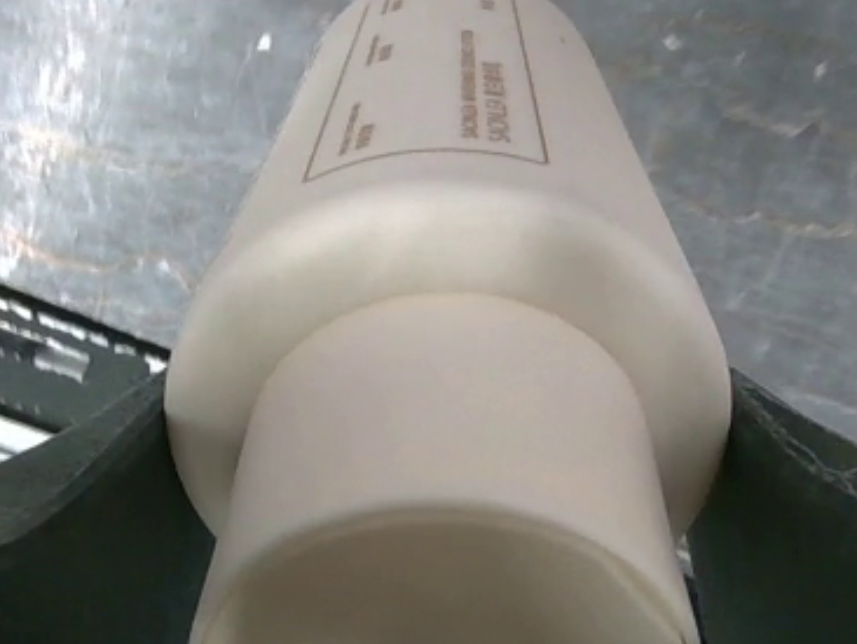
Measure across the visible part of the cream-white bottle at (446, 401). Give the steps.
Real span: about 7.0 cm
Edge pixels: (167, 401), (729, 401)
Span in the image = 729 - 167 = 562 px
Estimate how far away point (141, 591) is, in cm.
10.6
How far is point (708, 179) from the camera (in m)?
0.355
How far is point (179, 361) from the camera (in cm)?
11.6
